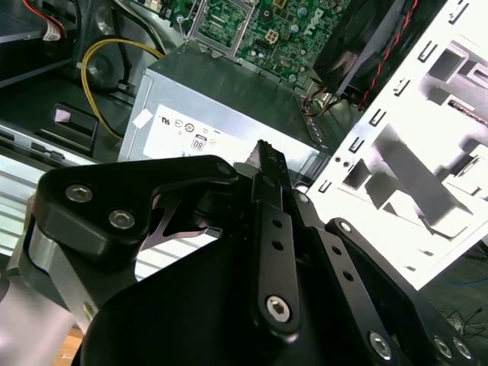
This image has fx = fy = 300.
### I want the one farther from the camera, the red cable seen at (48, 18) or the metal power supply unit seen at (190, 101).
The red cable.

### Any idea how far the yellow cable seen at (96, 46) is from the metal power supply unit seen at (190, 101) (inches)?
~5.4 inches.

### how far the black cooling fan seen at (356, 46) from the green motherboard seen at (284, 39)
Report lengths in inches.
~4.7 inches.

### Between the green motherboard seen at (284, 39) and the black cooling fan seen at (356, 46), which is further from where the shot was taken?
The green motherboard.

